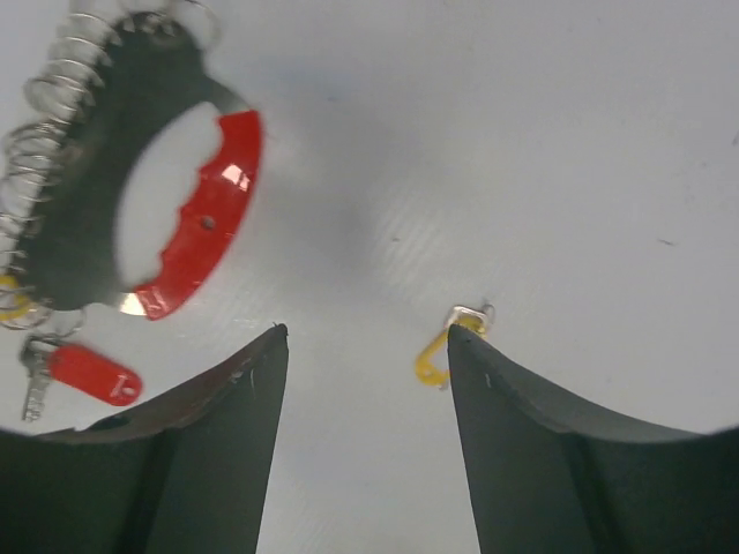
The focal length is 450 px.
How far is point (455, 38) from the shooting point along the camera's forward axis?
21.9 centimetres

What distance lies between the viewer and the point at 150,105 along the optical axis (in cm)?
21.1

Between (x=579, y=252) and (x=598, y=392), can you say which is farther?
(x=598, y=392)

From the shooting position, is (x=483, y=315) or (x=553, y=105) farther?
(x=483, y=315)

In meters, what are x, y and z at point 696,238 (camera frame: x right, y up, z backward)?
(0.193, 0.026, -0.264)

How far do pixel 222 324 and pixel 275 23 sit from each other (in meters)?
0.153

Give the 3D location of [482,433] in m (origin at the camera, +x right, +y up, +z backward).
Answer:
(0.026, -0.035, -0.105)

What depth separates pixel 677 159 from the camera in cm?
24.9

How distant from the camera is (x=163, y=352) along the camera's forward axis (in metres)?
0.245

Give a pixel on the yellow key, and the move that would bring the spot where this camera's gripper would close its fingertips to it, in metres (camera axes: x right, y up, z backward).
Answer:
(438, 352), offset (0.041, -0.023, -0.114)

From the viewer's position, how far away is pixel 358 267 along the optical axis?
0.244m

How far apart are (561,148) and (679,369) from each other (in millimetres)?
167

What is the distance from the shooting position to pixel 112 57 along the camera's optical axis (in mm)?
204

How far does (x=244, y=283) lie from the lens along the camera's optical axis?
24.0 centimetres

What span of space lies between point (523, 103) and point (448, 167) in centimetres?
5.0

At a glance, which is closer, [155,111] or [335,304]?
[155,111]

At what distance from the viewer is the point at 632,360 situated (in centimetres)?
28.1

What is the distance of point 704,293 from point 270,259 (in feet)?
0.859
